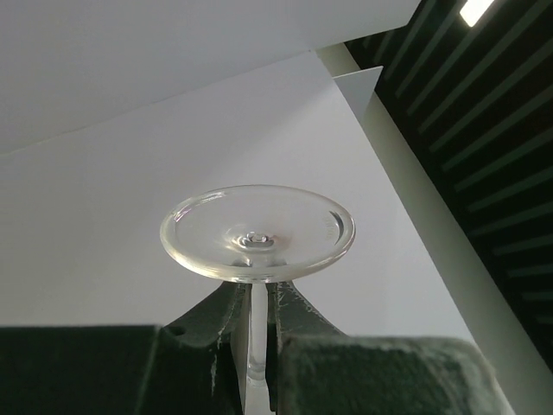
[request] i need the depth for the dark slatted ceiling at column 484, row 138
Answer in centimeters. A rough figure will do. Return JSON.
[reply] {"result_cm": 181}
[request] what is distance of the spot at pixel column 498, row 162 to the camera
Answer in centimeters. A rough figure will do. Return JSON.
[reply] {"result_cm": 179}
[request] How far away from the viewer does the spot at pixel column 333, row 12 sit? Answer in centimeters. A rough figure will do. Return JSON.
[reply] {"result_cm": 73}
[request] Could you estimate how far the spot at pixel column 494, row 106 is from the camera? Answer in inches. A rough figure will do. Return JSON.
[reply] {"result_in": 66}
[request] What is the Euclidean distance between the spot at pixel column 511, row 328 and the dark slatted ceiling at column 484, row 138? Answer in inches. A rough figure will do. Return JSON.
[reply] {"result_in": 46}
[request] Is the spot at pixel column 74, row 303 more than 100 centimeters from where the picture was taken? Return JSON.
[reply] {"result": false}
